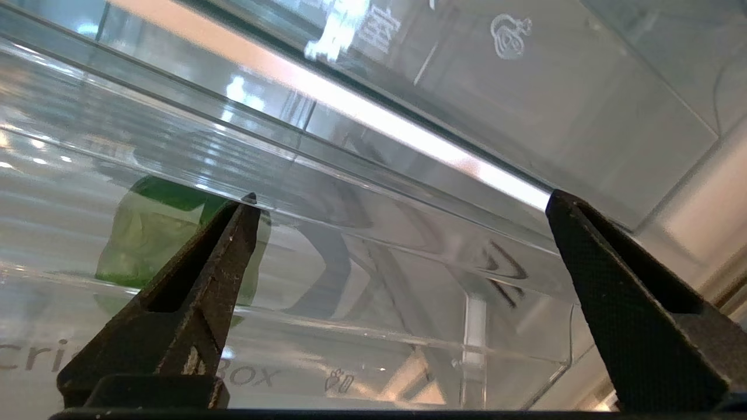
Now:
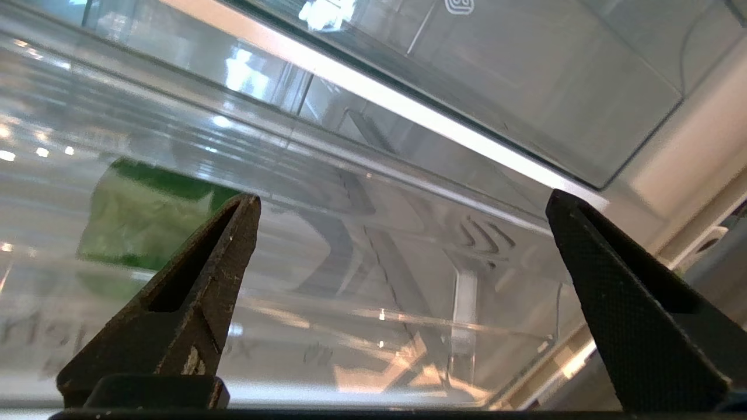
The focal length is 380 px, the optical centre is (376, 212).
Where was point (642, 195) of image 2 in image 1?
[677, 238]
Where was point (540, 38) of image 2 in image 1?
[577, 79]
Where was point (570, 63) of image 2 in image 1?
[605, 103]
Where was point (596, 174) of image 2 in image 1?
[627, 216]
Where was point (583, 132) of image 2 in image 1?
[615, 173]
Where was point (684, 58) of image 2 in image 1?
[719, 98]
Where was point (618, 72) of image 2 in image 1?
[652, 113]
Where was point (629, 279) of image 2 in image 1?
on the gripper
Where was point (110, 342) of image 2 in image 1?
on the gripper
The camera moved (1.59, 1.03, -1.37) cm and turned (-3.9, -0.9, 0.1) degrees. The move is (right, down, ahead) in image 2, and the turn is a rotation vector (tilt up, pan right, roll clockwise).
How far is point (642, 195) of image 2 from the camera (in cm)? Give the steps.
Same point in image 1: (677, 238)
Lens distortion: small
With the camera's turn undone = (677, 238) rotated by (3.9, 0.9, -0.1) degrees = (686, 212)
Disparity in x = 686 - 642 = 44 px
Pixels from centre = 686 - 376 = 310 px
Depth = (focal length · move right - pixels from centre · move ahead) / disparity = (380 · 1.59 - 310 · (-1.37)) / 44 = (604.2 - (-424.7)) / 44 = 1028.9 / 44 = 23.4 cm
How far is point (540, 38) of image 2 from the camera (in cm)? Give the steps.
Same point in image 1: (577, 79)
Lens distortion: small
With the camera's turn undone = (577, 79) rotated by (3.9, 0.9, -0.1) degrees = (590, 48)
Disparity in x = 590 - 540 = 50 px
Pixels from centre = 590 - 376 = 214 px
Depth = (focal length · move right - pixels from centre · move ahead) / disparity = (380 · 1.59 - 214 · (-1.37)) / 50 = (604.2 - (-293.18)) / 50 = 897.38 / 50 = 17.9 cm
